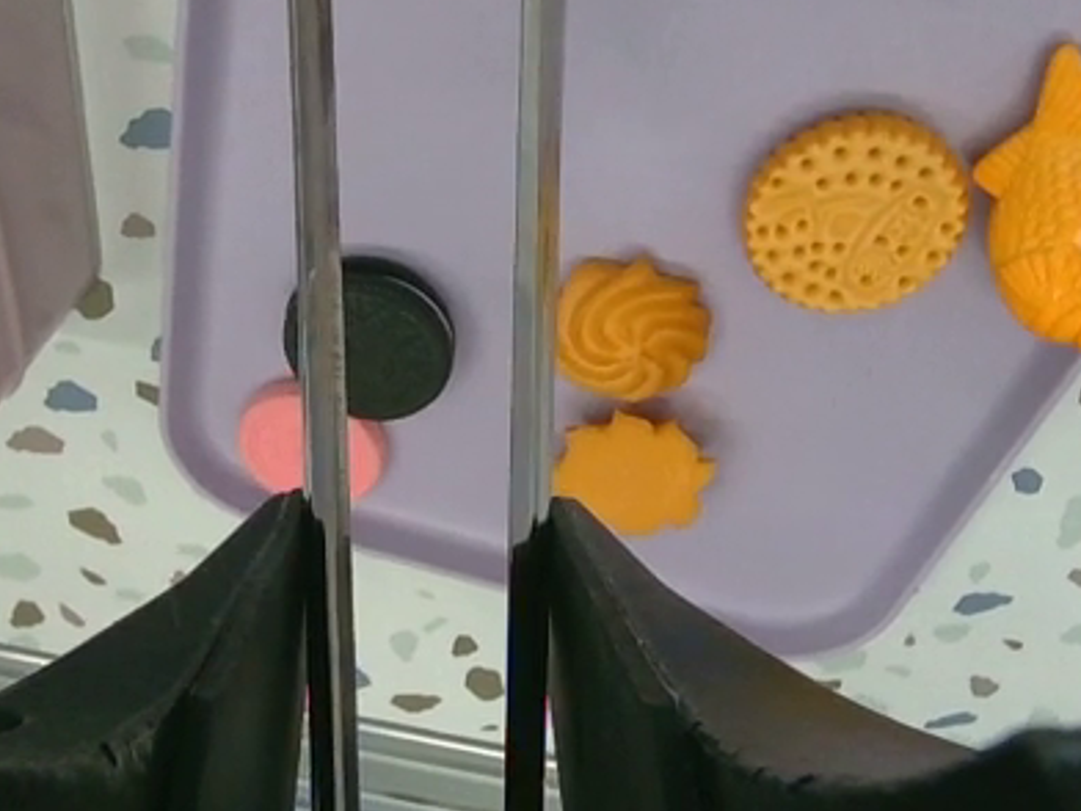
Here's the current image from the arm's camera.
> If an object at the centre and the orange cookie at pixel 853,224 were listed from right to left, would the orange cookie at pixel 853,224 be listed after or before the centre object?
before
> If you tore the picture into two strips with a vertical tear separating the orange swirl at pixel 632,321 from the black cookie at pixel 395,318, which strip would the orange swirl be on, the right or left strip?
right
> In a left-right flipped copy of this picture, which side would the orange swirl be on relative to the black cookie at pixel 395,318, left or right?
left
